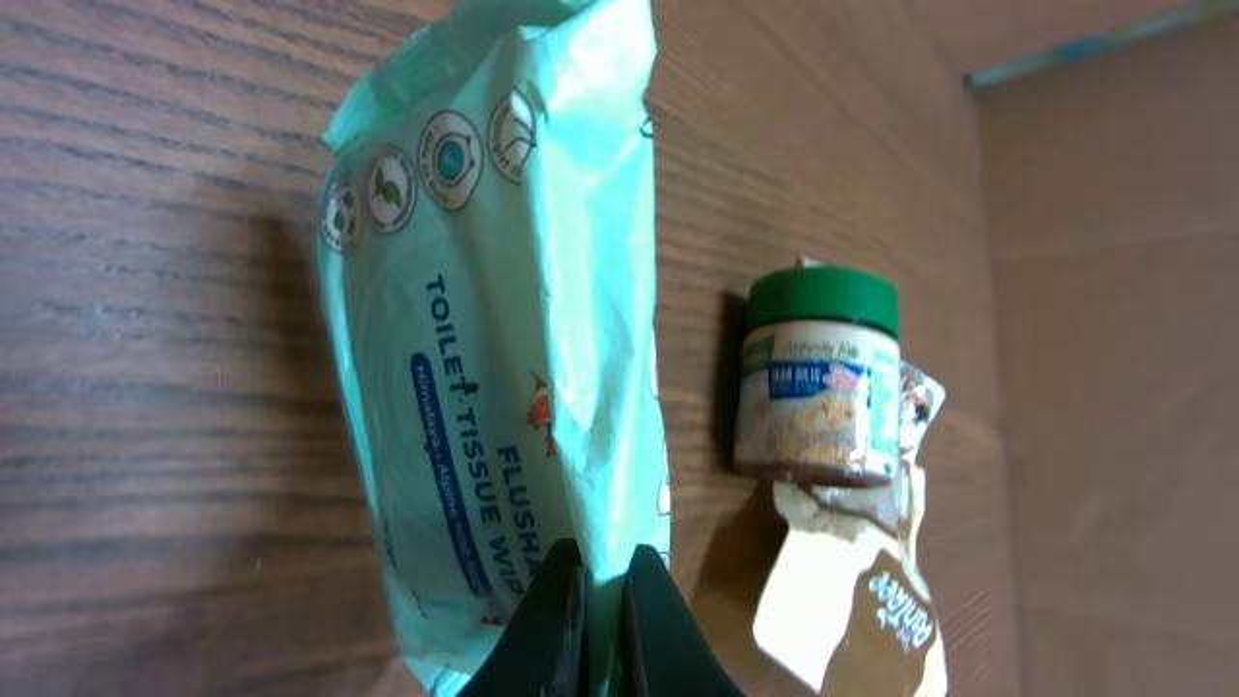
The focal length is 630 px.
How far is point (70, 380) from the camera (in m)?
0.12
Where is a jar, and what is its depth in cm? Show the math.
Position in the image: (819, 364)
Opposite edges: (741, 371), (896, 378)
Span in the image = sqrt((896 - 741)^2 + (378 - 371)^2) = 155 px
Real span ≈ 6.3 cm
Distance from the camera = focal length * real span / span in the image = 630 * 6.3 / 155 = 25.6 cm
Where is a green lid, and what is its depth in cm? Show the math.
Position in the image: (819, 291)
Opposite edges: (750, 294), (897, 304)
Span in the image = sqrt((897 - 750)^2 + (304 - 294)^2) = 147 px
Real span ≈ 6.2 cm
Distance from the camera = focal length * real span / span in the image = 630 * 6.2 / 147 = 26.6 cm
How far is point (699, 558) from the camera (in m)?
0.27
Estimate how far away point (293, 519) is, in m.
0.15
